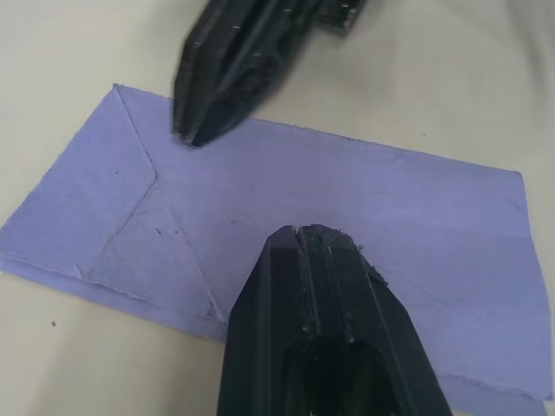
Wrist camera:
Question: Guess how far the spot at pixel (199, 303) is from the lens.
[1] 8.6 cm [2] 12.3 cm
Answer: [1] 8.6 cm

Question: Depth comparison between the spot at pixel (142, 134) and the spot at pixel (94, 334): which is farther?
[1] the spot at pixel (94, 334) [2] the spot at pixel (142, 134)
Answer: [2] the spot at pixel (142, 134)

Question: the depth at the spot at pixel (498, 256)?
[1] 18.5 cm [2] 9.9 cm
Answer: [2] 9.9 cm

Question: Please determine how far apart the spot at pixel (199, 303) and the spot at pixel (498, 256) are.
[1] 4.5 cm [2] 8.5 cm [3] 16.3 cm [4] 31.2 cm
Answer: [2] 8.5 cm

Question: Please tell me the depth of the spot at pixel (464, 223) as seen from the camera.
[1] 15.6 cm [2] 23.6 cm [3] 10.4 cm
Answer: [3] 10.4 cm

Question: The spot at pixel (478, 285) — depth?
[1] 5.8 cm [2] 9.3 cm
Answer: [2] 9.3 cm

